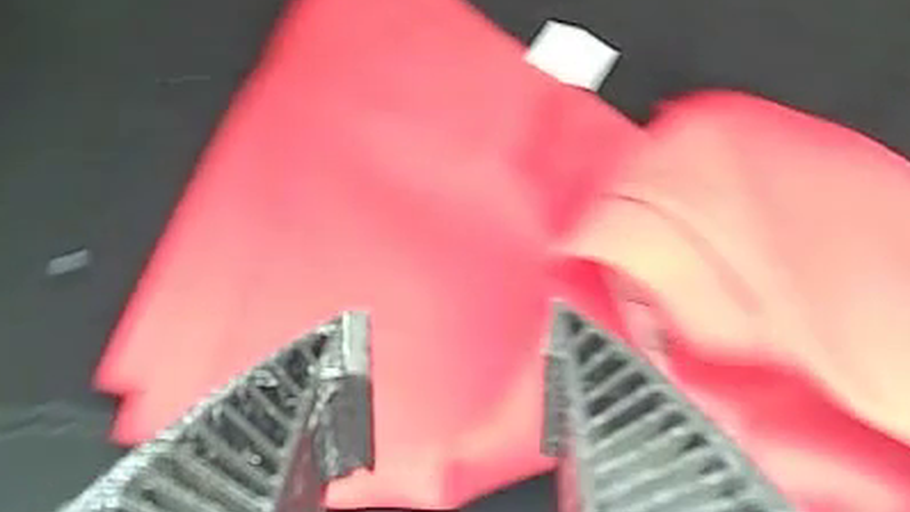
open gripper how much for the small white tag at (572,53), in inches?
Best guess: 0.7 inches.
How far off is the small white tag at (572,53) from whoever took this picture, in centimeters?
34.0 centimeters.
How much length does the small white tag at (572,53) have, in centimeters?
around 2.7 centimeters
